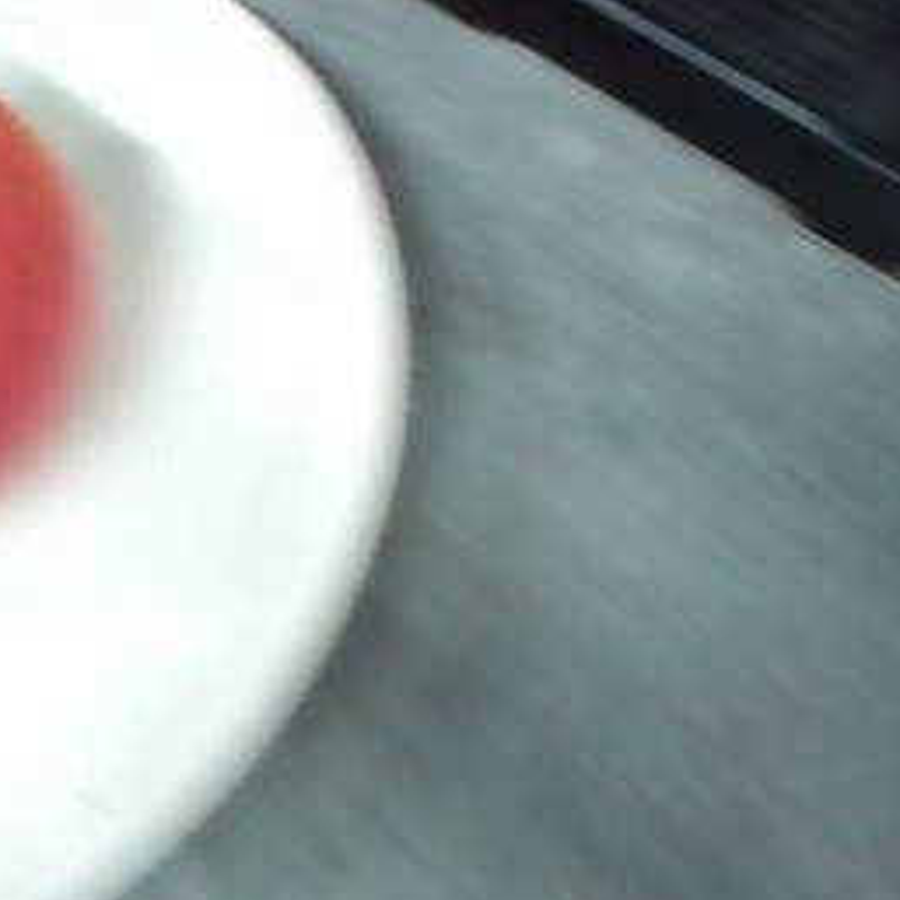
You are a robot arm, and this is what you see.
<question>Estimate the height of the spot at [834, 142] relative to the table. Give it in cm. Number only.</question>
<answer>2.4</answer>
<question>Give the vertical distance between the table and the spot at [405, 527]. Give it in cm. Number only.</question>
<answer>0.0</answer>
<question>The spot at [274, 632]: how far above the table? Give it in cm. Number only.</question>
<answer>2.0</answer>
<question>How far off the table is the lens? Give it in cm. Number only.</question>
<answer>26.0</answer>
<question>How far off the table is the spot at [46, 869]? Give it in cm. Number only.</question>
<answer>1.6</answer>
